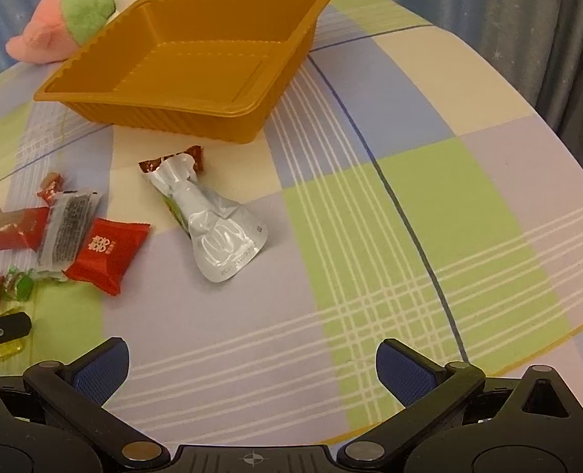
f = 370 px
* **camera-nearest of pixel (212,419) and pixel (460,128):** pixel (212,419)
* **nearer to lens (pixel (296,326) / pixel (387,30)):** pixel (296,326)
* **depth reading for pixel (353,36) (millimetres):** 384
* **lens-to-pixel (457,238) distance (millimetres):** 234
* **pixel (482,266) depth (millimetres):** 221
